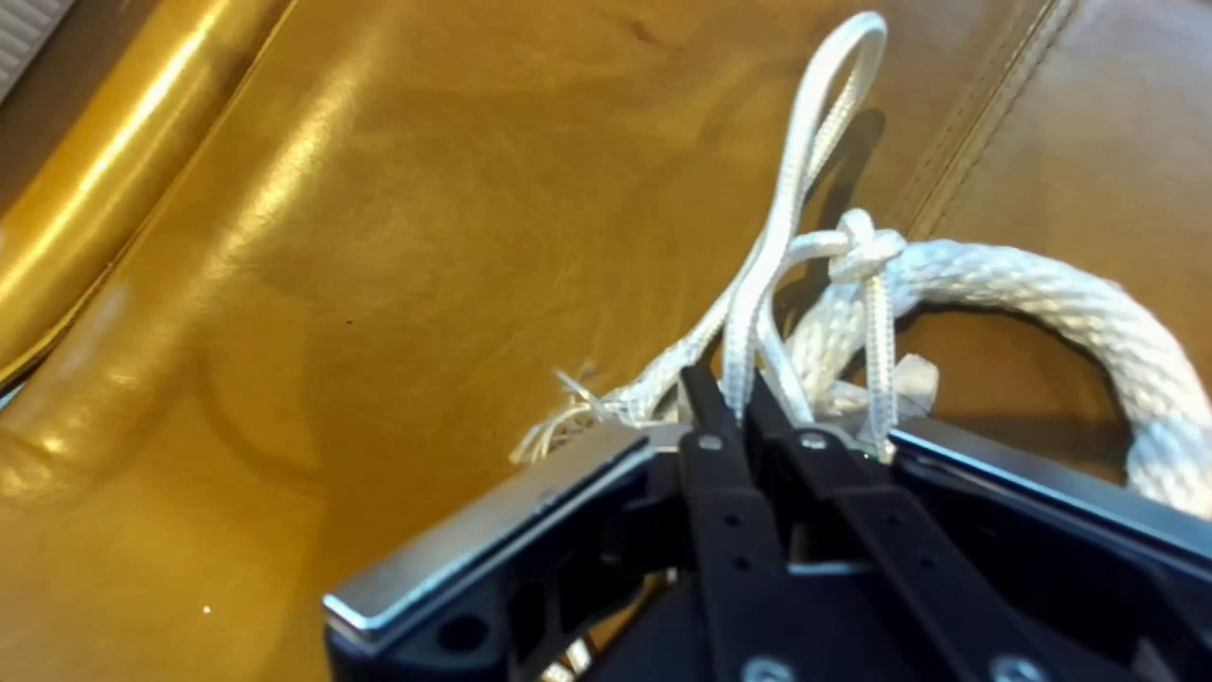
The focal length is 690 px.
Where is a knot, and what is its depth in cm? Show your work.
Location: (877, 244)
Endpoints: (839, 283), (874, 229)
Apparent size = √((874 − 839)² + (283 − 229)²) = 64 px
True size ≈ 1.7 cm
Depth = focal length × true size / apparent size = 690 × 1.7 / 64 = 18.3 cm
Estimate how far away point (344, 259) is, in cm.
23.2
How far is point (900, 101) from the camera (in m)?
0.23
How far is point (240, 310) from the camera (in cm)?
23.1
